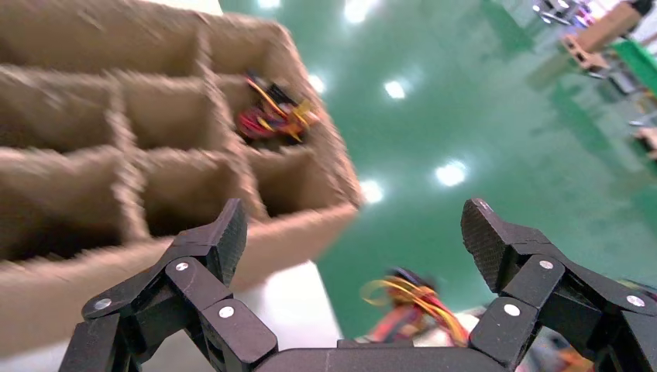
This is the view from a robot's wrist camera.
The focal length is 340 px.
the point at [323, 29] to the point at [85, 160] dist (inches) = 87
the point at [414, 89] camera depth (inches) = 94
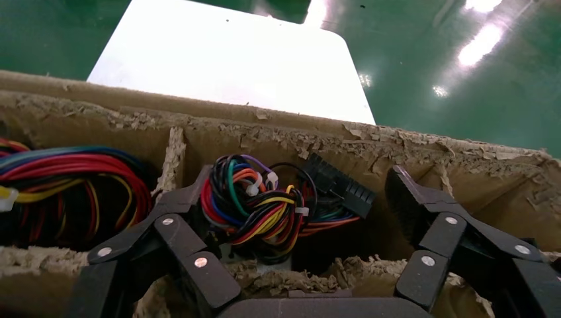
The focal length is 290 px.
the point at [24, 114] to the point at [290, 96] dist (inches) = 20
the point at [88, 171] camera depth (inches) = 6
